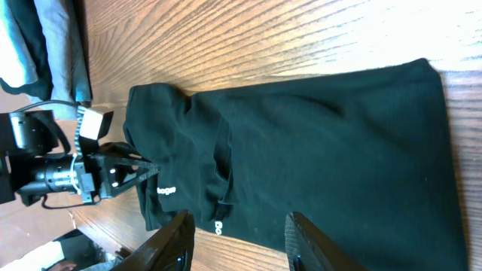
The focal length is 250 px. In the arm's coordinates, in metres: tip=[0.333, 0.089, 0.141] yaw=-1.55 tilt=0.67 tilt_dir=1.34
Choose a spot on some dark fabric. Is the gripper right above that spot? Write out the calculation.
Dark fabric: pixel (325, 147)
Where the gripper would land: (341, 141)
Offset right in the image ≈ -0.012 m
Offset up in the image ≈ -0.009 m
Image right, in the arm's axes = (cos(yaw), sin(yaw)) = (cos(-1.55), sin(-1.55)) = (0.021, -1.000)
Image up, in the arm's axes = (-sin(yaw), cos(yaw)) = (1.000, 0.021)
Move = offset right · image right + offset up · image up = -0.012 · (0.021, -1.000) + (-0.009) · (1.000, 0.021) = (-0.009, 0.012) m
New position = tip + move = (0.333, 0.089) + (-0.009, 0.012) = (0.324, 0.101) m
Length of the move = √((-0.009)² + 0.012²) = 0.015 m
Lined up (within 0.02 m)? 0.015 < 0.02, so yes
